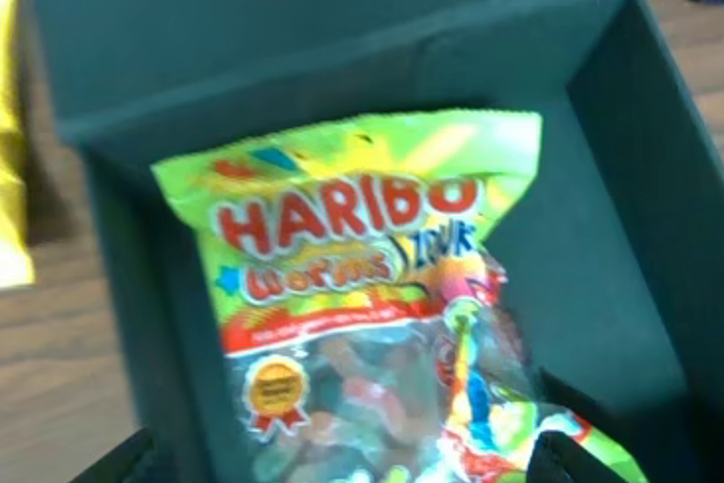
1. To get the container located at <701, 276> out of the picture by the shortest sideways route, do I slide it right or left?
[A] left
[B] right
B
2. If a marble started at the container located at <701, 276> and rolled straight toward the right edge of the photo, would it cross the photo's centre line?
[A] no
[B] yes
A
